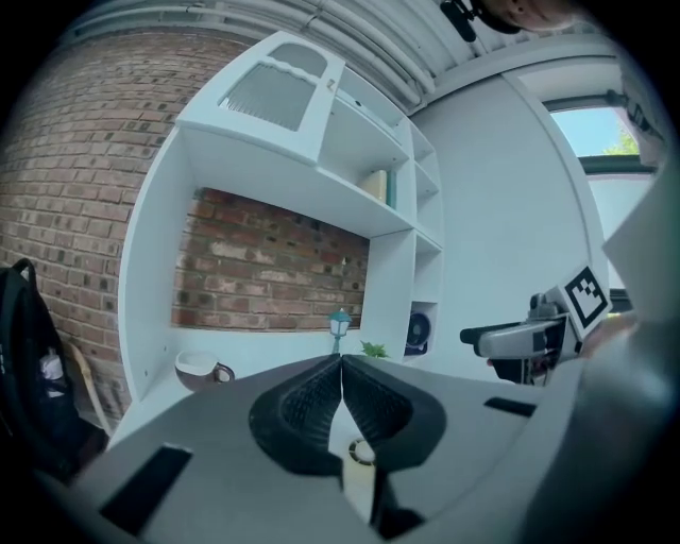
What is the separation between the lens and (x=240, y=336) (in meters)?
0.439

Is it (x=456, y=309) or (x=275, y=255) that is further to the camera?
(x=456, y=309)

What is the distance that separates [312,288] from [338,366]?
1.921ft

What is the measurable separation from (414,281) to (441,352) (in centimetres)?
39.8

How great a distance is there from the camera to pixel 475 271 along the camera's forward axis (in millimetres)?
676

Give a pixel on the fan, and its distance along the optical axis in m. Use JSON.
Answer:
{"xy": [419, 332], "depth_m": 0.610}

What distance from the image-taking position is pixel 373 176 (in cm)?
61.0

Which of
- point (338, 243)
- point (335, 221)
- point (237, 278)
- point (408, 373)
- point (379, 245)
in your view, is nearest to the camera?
point (408, 373)

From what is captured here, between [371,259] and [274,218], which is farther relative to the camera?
[371,259]

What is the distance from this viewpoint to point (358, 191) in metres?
0.393

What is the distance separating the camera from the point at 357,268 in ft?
2.687

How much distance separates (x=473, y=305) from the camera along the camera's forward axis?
2.161ft

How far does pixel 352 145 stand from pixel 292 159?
16.14 inches

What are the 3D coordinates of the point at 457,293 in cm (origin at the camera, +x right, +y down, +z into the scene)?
(61.5, 10.4, 72.9)

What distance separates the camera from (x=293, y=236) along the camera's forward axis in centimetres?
62.1

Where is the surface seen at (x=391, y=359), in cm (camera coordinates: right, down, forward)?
(19.2, 31.8, 54.0)

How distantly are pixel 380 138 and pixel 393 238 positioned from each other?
15.72 inches

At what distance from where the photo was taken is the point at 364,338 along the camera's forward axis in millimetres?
672
